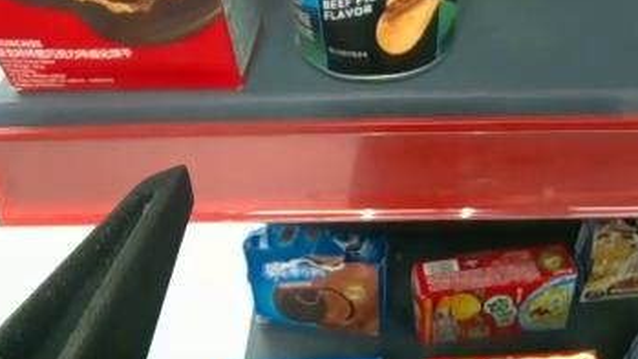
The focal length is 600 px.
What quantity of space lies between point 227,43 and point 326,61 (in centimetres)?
3.7

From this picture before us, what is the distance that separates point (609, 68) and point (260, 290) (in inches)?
16.37

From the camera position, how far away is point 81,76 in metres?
0.237

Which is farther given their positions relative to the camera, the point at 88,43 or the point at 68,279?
the point at 88,43

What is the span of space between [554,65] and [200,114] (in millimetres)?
136

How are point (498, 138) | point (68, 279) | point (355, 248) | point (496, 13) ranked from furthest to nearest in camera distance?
1. point (355, 248)
2. point (496, 13)
3. point (498, 138)
4. point (68, 279)

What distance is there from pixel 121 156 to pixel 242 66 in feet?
0.185

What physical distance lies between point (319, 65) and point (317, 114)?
0.021 metres

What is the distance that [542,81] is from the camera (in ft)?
0.721

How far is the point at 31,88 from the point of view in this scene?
24.4 centimetres

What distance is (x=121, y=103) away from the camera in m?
0.235

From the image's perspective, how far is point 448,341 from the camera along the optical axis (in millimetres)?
552

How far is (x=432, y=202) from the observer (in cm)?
22.6

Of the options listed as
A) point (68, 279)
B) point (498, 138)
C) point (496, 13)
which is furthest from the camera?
point (496, 13)

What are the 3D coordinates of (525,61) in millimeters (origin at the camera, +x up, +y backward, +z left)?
(46, -229, -80)

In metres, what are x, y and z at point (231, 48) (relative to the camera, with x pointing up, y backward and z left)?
(0.047, -0.224, 0.031)

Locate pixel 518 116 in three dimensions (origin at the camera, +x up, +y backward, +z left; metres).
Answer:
(0.023, -0.217, -0.074)

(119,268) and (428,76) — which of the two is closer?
(119,268)

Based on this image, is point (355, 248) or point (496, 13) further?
point (355, 248)

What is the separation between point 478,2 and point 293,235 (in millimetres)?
332

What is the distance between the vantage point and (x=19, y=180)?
24.0cm

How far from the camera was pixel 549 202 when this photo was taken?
0.730ft

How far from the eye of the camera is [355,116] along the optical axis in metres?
0.227
